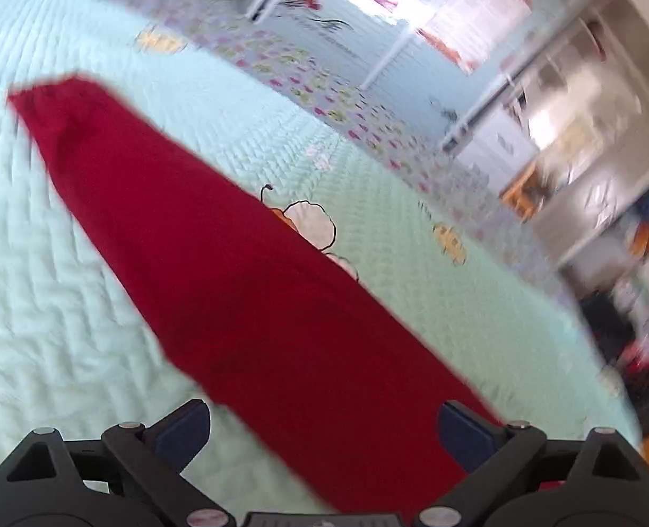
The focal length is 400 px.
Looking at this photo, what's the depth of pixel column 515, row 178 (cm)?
The camera is 211.4 cm from pixel column 515, row 178.
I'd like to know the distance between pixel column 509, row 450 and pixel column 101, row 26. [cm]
My estimate is 67.5 cm.
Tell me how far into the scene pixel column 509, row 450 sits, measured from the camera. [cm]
Pixel column 509, row 450 sits about 8.0 cm away.
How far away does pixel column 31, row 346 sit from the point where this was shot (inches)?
I'd say 5.6 in.
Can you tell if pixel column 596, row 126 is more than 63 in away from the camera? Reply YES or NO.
YES
